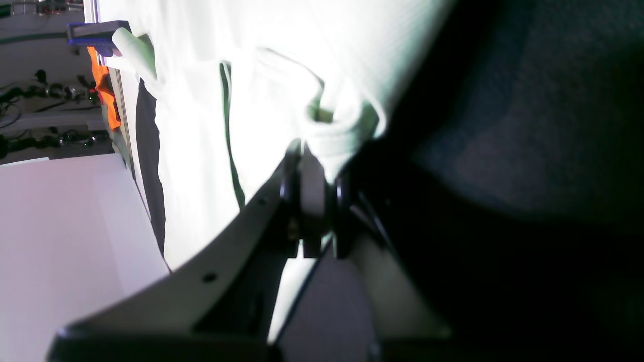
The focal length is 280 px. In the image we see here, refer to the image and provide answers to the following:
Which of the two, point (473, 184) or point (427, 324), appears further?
point (473, 184)

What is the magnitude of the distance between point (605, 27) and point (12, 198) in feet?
3.731

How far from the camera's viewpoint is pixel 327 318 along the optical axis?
16.8 centimetres

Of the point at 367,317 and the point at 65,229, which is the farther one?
the point at 65,229

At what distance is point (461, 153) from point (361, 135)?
33mm

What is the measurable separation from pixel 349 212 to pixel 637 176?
70 millimetres

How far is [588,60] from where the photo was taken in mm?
63

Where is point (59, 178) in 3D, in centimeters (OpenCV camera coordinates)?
(-78.1, -0.9, 80.7)

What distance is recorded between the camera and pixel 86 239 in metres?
0.711

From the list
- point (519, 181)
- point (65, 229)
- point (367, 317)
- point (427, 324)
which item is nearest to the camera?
point (427, 324)

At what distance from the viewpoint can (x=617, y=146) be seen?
0.062 metres

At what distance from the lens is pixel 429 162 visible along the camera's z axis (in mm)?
94

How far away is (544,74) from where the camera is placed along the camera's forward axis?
0.230ft

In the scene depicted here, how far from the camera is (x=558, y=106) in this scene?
6.9 centimetres

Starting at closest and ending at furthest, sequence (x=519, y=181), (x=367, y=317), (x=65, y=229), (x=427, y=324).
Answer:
(x=427, y=324) < (x=519, y=181) < (x=367, y=317) < (x=65, y=229)

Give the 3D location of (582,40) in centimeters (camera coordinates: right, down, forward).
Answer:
(6.1, -3.3, 6.3)

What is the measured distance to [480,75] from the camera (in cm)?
8.1

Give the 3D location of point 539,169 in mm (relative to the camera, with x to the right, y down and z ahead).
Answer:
(59, -3, 75)

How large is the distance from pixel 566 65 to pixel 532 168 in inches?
1.04

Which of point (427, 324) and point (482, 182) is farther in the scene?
point (482, 182)

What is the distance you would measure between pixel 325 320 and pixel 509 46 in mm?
163

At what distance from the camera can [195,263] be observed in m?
0.061
